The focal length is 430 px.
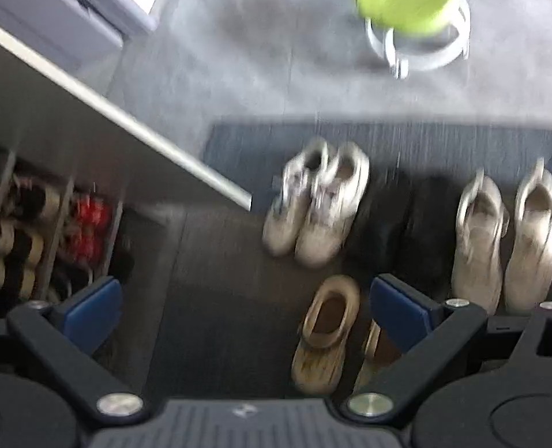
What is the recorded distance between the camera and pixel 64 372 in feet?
0.219

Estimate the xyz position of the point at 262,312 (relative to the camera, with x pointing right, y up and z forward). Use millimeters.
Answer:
(-29, -202, 969)

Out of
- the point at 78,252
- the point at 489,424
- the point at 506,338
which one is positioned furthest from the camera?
the point at 78,252

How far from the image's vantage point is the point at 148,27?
1.488 m

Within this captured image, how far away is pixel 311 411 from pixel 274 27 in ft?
4.458

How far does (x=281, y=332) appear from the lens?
93.8cm

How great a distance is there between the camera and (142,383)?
1055 mm

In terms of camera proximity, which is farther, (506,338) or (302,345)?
(302,345)

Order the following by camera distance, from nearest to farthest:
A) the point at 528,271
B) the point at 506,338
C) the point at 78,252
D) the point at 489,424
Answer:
the point at 489,424, the point at 506,338, the point at 528,271, the point at 78,252

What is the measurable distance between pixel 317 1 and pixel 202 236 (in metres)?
0.807

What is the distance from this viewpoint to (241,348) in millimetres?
967

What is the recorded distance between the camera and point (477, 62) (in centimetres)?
94.3

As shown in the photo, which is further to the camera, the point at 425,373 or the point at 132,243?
the point at 132,243

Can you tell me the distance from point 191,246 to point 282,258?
10.25 inches

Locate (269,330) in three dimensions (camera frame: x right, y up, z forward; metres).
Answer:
(-0.014, -0.241, 0.950)

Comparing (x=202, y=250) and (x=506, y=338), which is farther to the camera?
(x=202, y=250)

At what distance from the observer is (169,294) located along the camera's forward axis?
3.569 ft

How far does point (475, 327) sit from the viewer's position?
0.276 ft

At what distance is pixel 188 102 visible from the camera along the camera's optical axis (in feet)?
4.274

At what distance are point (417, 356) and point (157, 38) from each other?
163.1 cm

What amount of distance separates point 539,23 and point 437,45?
0.996 feet

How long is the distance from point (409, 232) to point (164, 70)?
102.4cm

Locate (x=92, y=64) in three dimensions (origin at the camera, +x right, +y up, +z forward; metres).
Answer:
(-0.768, 0.667, 1.597)
